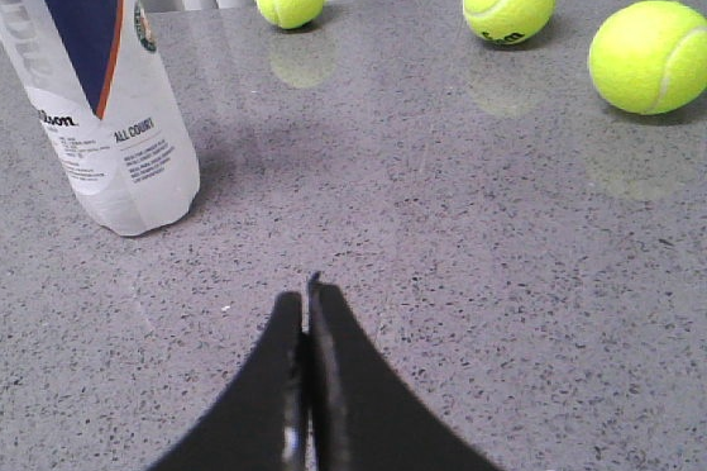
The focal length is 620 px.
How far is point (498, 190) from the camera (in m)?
0.35
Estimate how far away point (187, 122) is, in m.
0.49
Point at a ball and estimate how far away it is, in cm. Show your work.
Position in the image: (649, 47)
Edges: (647, 0), (647, 114)
Size in the image = 114 - 0 = 114 px
Physical size: about 6.6 cm
Depth = focal length * physical size / size in the image = 620 * 6.6 / 114 = 35.9 cm
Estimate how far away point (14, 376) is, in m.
0.30
